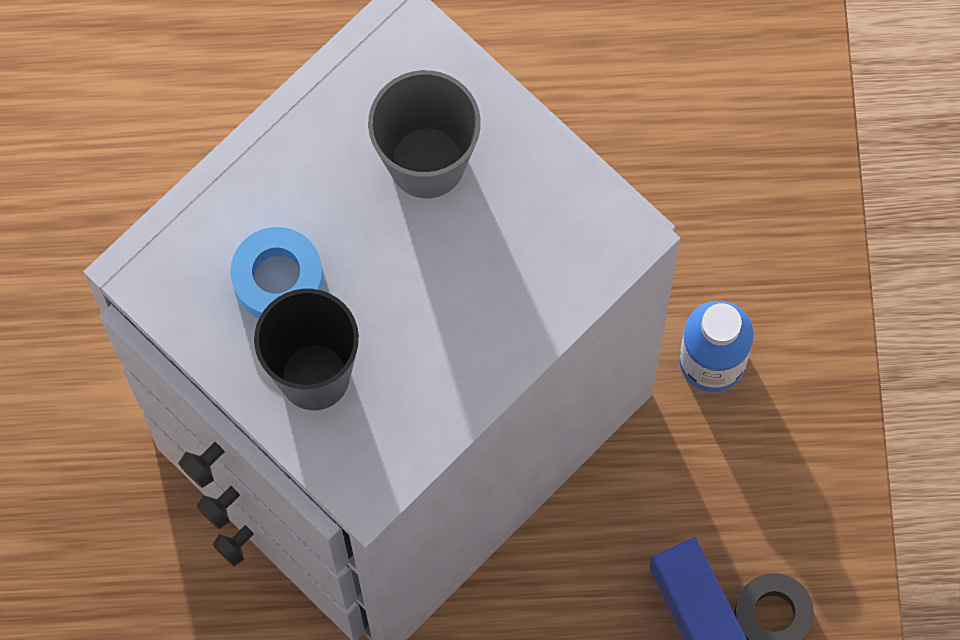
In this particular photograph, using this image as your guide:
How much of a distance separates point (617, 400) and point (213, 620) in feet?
1.191

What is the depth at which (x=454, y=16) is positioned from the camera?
2629 millimetres

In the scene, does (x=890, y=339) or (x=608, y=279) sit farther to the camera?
(x=890, y=339)

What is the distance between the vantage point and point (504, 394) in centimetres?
211.0

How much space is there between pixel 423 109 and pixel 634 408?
1.540 feet

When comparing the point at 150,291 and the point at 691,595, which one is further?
the point at 691,595

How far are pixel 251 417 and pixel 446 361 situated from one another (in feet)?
0.440

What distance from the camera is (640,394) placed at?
249.2cm

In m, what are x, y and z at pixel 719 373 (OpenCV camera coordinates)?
(0.186, 0.042, 2.484)

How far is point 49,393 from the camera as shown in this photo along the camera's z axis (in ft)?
8.342

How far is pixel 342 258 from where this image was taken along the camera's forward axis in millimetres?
2137

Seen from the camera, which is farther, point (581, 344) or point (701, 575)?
point (701, 575)

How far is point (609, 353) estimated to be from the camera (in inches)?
88.69

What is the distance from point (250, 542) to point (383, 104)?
1.752 ft

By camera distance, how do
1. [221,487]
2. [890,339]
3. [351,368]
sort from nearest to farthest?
1. [351,368]
2. [221,487]
3. [890,339]

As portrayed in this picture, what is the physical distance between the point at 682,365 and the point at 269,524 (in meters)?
0.402

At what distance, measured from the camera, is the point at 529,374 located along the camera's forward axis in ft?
6.933

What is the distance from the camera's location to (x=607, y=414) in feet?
8.006

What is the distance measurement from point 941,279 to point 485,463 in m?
1.146

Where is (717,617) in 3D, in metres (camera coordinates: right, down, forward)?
(0.182, 0.228, 2.440)

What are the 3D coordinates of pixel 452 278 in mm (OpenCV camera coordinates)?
(-18, -28, 2132)

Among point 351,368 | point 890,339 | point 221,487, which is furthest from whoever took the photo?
point 890,339

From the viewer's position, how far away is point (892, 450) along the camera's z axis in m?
3.184
